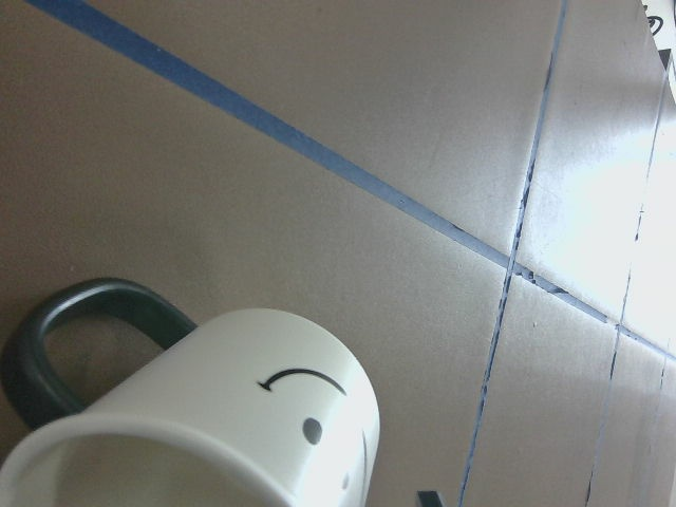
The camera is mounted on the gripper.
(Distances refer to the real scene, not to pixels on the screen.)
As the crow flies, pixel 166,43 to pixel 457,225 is 234 mm.
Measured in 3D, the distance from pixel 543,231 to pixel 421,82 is 230 mm.
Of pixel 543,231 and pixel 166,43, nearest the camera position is pixel 166,43.
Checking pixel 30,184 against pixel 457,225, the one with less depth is pixel 30,184.
